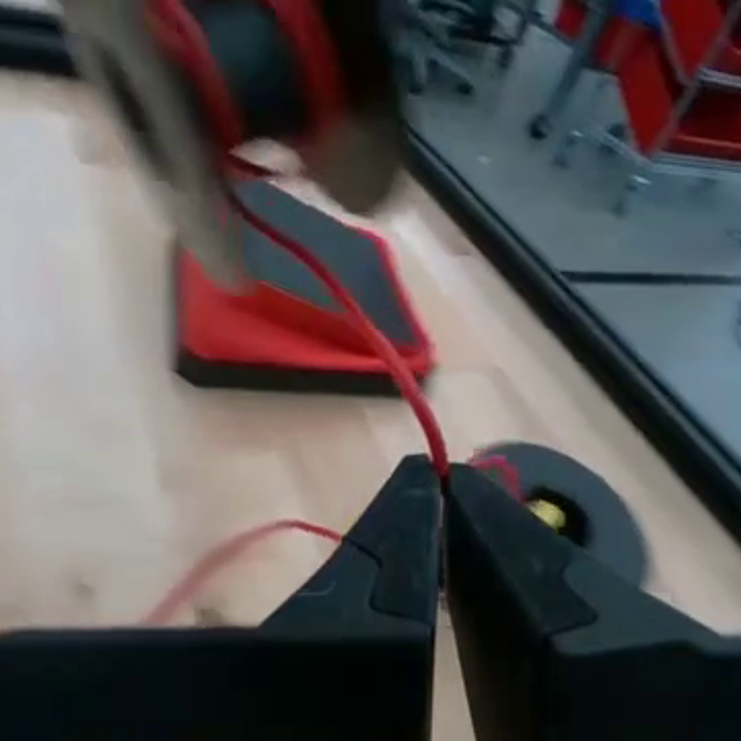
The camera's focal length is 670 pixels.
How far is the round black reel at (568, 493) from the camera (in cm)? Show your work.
Actual size ≈ 6.0 cm
Opposite edges: (514, 442), (647, 568)
Size in pixels = sqrt((647 - 514)^2 + (568 - 442)^2) = 183 px
Distance = focal length * actual size / size in pixels = 670 * 6.0 / 183 = 22.0 cm
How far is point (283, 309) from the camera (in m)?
0.261
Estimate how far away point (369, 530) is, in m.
0.078
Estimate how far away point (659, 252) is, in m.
2.577
